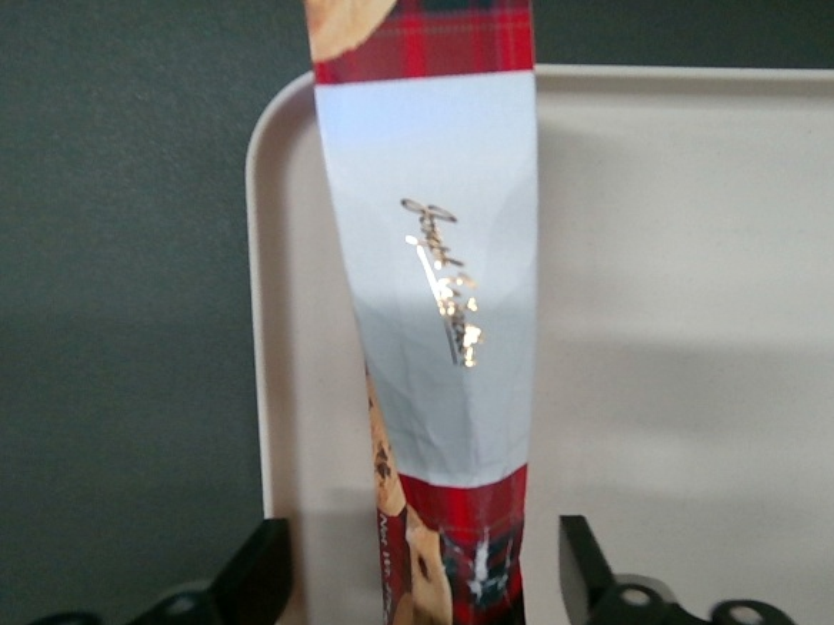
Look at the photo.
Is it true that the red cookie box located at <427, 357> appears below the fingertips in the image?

No.

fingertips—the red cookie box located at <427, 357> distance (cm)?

I estimate 8.4 centimeters.

